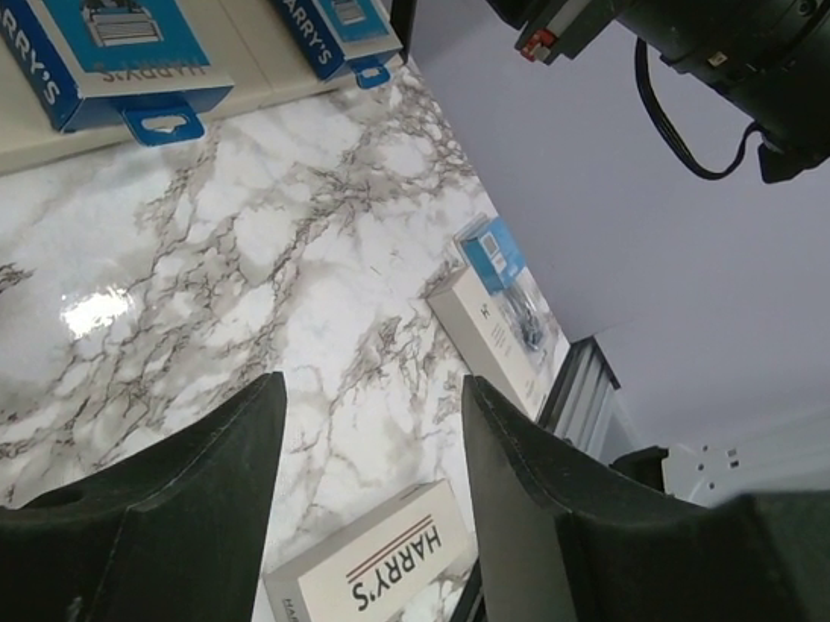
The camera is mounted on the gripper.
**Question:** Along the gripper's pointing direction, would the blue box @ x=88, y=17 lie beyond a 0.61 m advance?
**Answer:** No.

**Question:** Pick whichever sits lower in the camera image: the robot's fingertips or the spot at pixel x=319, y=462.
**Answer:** The spot at pixel x=319, y=462.

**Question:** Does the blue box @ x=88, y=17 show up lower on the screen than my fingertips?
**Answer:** No.

